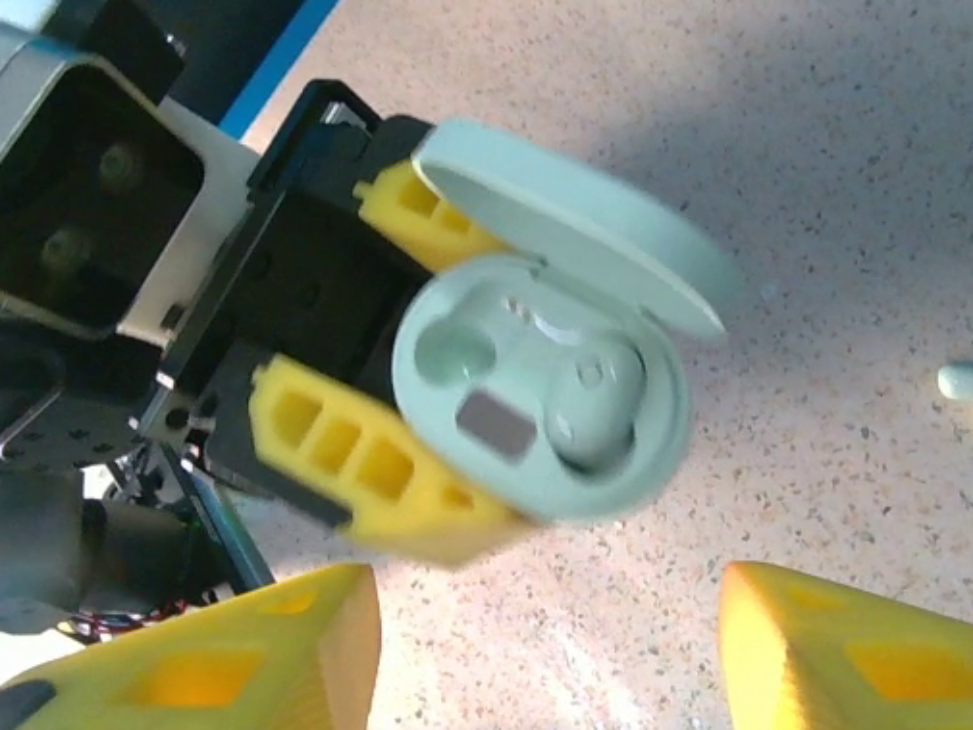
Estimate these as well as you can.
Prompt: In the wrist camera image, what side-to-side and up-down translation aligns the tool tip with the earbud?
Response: right: 0.008 metres, up: 0.006 metres

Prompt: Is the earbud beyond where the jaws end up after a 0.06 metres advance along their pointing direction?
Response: nope

